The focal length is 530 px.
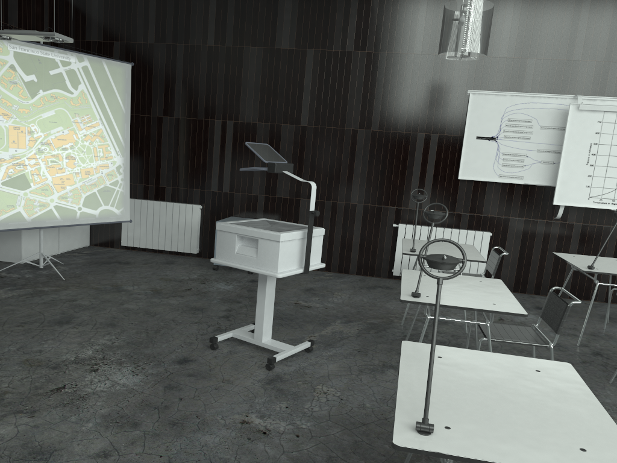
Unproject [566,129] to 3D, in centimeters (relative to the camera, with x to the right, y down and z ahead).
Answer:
(274, -109, 568)

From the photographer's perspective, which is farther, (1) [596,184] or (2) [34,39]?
(1) [596,184]

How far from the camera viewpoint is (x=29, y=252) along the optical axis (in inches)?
236

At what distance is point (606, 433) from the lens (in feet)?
5.46

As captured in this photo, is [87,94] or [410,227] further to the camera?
[410,227]

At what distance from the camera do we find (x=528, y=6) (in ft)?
19.1

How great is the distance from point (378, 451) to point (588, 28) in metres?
5.22

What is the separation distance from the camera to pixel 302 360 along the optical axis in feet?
12.4

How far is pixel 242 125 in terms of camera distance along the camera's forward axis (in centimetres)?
655

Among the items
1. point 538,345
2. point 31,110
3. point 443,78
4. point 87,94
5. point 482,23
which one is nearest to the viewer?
point 538,345

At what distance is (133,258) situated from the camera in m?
6.60

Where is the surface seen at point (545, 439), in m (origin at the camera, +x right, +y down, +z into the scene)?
(0.71, 0.62, 1.60)

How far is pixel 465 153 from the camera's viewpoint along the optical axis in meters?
6.08

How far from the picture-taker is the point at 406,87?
20.2 ft

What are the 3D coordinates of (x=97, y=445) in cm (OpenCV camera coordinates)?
(-101, 102, 256)

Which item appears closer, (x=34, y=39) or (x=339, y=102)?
(x=34, y=39)

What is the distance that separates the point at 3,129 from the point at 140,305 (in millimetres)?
2127

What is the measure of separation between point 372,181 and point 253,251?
123 inches

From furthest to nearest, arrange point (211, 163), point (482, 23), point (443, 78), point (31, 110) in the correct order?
point (211, 163) → point (443, 78) → point (31, 110) → point (482, 23)

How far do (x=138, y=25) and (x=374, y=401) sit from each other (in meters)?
5.57

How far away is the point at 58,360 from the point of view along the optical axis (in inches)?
136

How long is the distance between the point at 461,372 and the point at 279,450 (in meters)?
1.08

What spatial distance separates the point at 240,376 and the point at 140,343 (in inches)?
35.4
